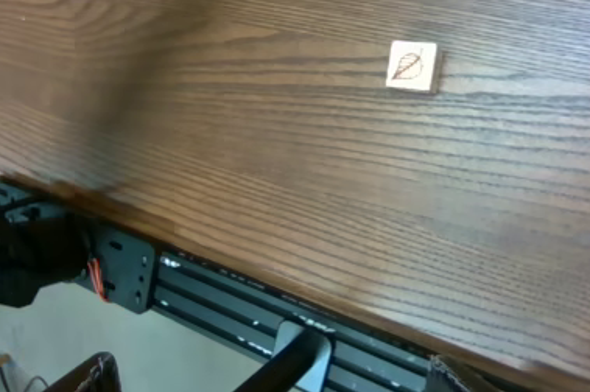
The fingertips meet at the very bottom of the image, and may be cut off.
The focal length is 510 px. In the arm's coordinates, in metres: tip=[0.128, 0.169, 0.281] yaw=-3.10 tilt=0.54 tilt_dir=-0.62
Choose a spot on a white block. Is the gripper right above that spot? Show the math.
White block: at (414, 61)
Where the gripper would land: (448, 207)
Gap right in the image ≈ -0.021 m
Gap up in the image ≈ 0.099 m
Image right, in the arm's axes = (cos(yaw), sin(yaw)) = (cos(-3.10), sin(-3.10)) = (-0.999, -0.042)
Image up, in the arm's axes = (-sin(yaw), cos(yaw)) = (0.042, -0.999)
Move = gap right * image right + gap up * image up = -0.021 * (-0.999, -0.042) + 0.099 * (0.042, -0.999) = (0.025, -0.098) m
New position = tip + move = (0.128, 0.169) + (0.025, -0.098) = (0.153, 0.071) m
Length of the move = sqrt(0.025^2 + (-0.098)^2) = 0.101 m
Lined up (within 0.02 m)? 0.101 >= 0.02, so no
